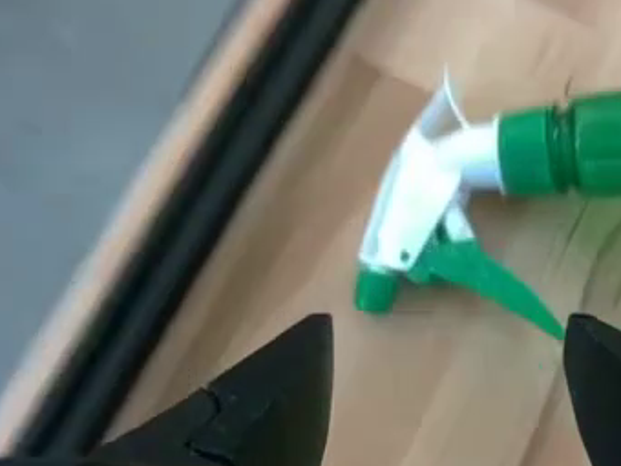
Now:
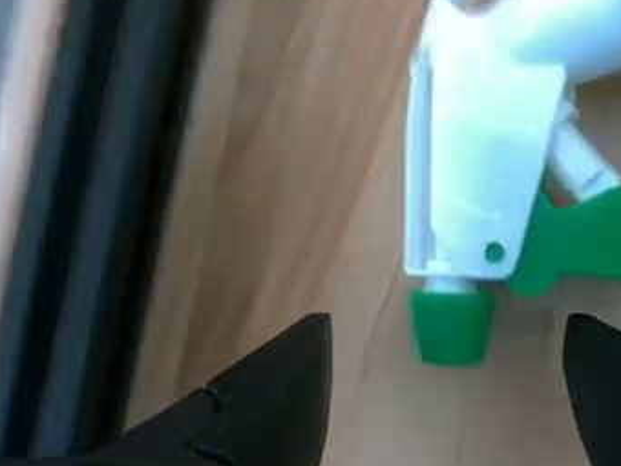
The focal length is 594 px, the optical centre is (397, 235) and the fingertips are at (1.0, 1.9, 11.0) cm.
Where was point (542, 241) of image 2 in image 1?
[428, 257]
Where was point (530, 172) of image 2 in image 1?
[430, 221]
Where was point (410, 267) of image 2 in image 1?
[362, 255]
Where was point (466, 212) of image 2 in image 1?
[396, 233]
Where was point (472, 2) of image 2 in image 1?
[430, 136]
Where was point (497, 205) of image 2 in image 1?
[411, 233]
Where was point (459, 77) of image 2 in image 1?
[413, 170]
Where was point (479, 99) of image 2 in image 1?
[419, 182]
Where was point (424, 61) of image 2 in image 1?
[399, 158]
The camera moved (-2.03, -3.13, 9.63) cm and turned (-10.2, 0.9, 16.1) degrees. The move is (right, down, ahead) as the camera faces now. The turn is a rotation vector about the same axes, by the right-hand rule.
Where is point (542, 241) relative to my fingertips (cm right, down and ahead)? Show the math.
In image 1: (428, 257)
Lens distortion: small
Corrected for the turn = (428, 257) rotated by (10.2, -0.9, -16.1) degrees = (409, 144)
Shift in x = 409 - 542 = -133 px
Pixels from centre = 409 - 397 = 12 px
Depth = (focal length * move right - pixels from centre * move ahead) / shift = (594 * (-2.03) - 12 * 9.63) / (-133) = (-1205.82 - 115.56) / (-133) = -1321.38 / (-133) = 9.9 cm
Right of the camera = (x - centre x) * depth / focal length = (542 - 397) * 9.9 / 594 = 2.4 cm
Down from the camera = (y - centre y) * depth / focal length = (241 - 235) * 9.9 / 594 = 0.1 cm
From the fingertips = (right, down, depth) - fingertips = (2.4, 0.1, 9.9) - (1.0, 1.9, 11.0) = (1.4, -1.8, -1.1) cm
Is that point where the fingertips would close? no
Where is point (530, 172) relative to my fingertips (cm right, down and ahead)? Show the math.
In image 1: (430, 221)
Lens distortion: small
Corrected for the turn = (430, 221) rotated by (10.2, -0.9, -16.1) degrees = (401, 108)
Shift in x = 401 - 530 = -129 px
Pixels from centre = 401 - 397 = 4 px
Depth = (focal length * move right - pixels from centre * move ahead) / shift = (594 * (-2.03) - 4 * 9.63) / (-129) = (-1205.82 - 38.52) / (-129) = -1244.34 / (-129) = 9.6 cm
Right of the camera = (x - centre x) * depth / focal length = (530 - 397) * 9.6 / 594 = 2.1 cm
Down from the camera = (y - centre y) * depth / focal length = (172 - 235) * 9.6 / 594 = -1.0 cm
From the fingertips = (right, down, depth) - fingertips = (2.1, -1.0, 9.6) - (1.0, 1.9, 11.0) = (1.1, -2.9, -1.4) cm
Is that point where the fingertips would close? no
